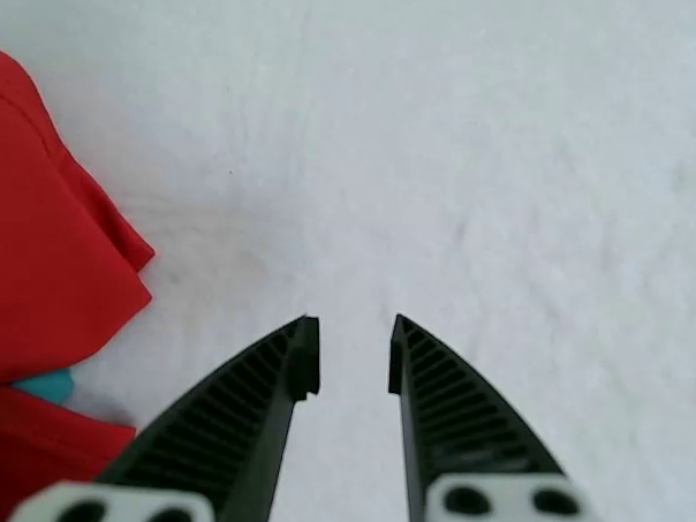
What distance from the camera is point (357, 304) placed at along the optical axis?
185 millimetres

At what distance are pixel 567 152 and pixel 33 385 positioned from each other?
0.197 metres

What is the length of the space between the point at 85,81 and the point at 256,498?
0.170 metres

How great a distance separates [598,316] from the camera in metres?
0.181

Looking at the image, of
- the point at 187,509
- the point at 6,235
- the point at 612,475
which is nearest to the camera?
the point at 187,509

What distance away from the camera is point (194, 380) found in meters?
0.186

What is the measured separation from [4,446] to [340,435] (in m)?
0.109

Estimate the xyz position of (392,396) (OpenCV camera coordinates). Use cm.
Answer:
(1.6, 4.8, 18.2)

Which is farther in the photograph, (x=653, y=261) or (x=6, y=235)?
(x=653, y=261)

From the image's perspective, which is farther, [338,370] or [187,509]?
[338,370]

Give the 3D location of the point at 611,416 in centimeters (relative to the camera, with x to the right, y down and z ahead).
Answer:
(9.0, 5.3, 17.9)

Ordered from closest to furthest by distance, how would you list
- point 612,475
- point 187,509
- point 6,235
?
point 187,509 < point 6,235 < point 612,475

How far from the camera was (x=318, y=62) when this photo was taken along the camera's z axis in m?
0.190

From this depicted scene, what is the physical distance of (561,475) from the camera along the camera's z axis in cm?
7.9

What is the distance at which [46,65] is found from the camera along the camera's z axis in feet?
0.638

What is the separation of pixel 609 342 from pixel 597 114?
80mm

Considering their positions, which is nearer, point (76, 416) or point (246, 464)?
point (246, 464)

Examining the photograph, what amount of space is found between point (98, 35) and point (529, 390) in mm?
203

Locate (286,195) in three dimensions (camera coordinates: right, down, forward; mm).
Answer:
(-22, -24, 188)

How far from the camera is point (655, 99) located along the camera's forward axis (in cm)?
18.5

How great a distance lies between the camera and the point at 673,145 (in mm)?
183

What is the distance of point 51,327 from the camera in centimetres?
16.0

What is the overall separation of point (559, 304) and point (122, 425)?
0.516 feet
